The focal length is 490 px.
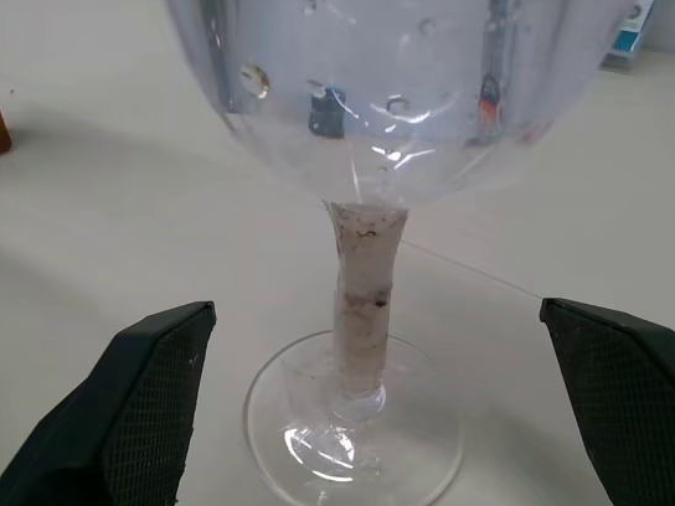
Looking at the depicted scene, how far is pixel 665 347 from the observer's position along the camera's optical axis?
0.071m

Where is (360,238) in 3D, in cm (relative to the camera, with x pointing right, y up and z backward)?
(0.5, 0.3, -9.8)

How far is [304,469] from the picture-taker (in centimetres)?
14.0

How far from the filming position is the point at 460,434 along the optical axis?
0.150m

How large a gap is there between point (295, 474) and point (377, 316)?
0.188ft

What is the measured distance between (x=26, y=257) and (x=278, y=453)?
0.480 feet

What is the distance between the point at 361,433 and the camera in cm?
15.0

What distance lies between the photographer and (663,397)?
0.217 feet

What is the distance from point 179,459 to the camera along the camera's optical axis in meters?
0.079

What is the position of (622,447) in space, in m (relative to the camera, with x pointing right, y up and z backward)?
(0.044, -0.030, -0.074)

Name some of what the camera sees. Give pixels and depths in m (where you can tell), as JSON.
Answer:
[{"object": "stem", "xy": [361, 297], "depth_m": 0.109}, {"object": "bowl", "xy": [385, 58]}]

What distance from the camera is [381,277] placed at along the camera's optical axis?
0.344 feet

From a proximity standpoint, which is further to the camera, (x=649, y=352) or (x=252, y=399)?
(x=252, y=399)

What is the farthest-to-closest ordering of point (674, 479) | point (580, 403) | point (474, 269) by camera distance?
point (474, 269) > point (580, 403) > point (674, 479)

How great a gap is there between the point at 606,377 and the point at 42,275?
0.206 m

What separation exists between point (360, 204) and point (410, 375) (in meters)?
0.084

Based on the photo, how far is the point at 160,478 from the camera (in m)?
0.070

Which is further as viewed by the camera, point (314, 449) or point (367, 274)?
point (314, 449)
